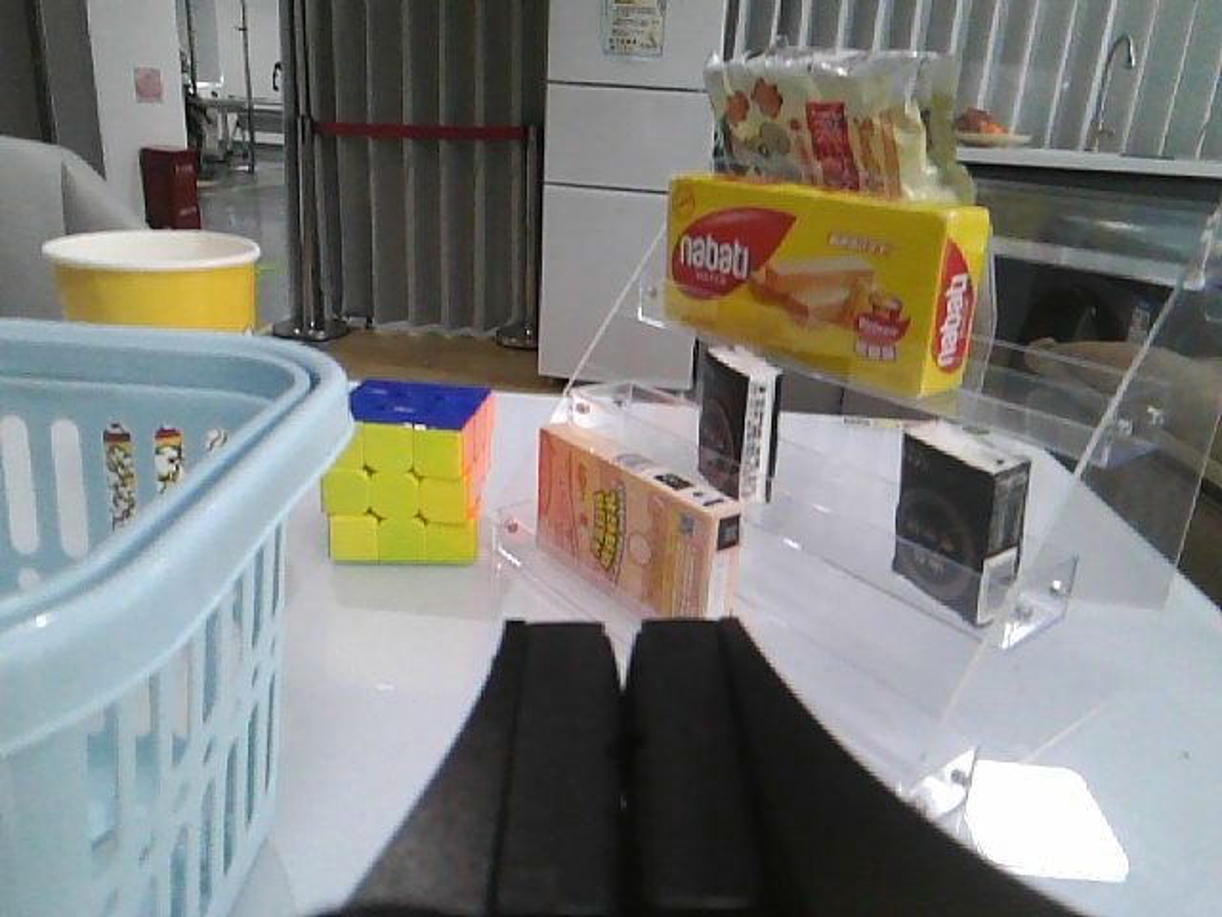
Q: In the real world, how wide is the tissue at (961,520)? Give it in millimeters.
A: 53 millimeters.
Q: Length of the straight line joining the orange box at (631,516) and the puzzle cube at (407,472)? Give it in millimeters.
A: 141 millimeters.
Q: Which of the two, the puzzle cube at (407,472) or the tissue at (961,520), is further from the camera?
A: The puzzle cube.
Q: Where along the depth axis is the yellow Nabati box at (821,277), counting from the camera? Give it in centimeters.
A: 50.4 centimeters.
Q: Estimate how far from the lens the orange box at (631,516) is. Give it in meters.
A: 0.521 meters.
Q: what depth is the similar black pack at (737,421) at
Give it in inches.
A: 19.6 inches.
